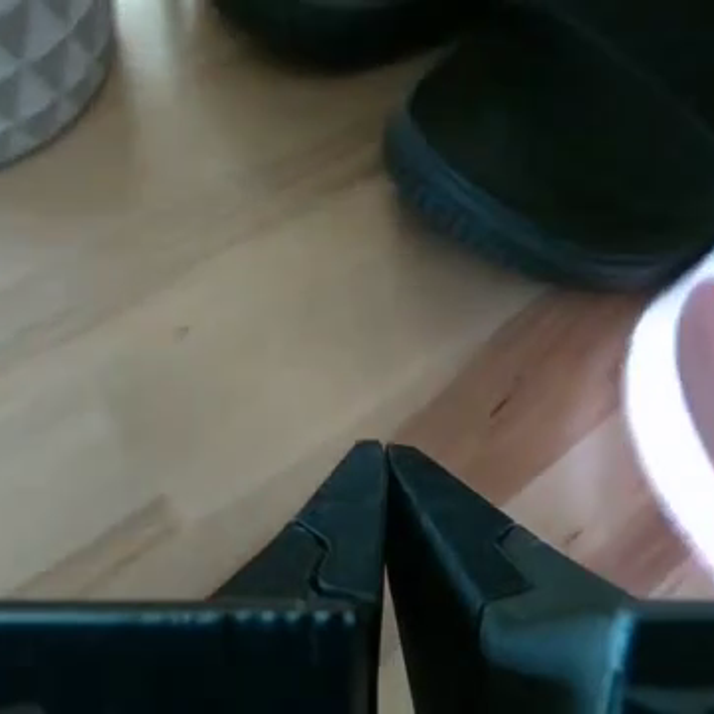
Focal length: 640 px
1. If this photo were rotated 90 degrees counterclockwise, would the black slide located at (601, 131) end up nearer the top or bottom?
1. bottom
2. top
2. top
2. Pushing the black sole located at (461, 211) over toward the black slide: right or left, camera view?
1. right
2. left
1. right
